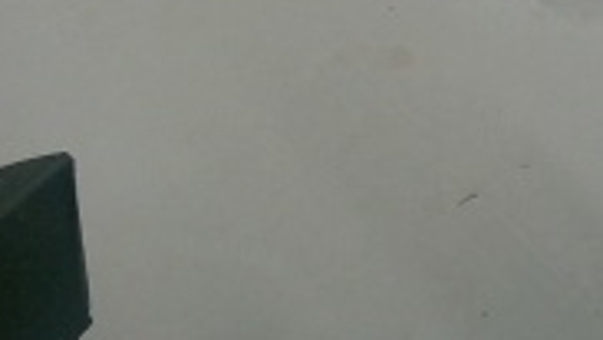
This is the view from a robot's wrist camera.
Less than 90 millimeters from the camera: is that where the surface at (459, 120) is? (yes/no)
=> no
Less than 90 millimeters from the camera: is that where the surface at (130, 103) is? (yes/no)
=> no
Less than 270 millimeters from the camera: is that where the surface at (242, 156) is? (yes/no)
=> yes
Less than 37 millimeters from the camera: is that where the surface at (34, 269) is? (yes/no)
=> no
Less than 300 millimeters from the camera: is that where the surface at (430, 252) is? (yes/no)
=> yes
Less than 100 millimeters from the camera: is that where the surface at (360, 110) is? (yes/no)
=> no
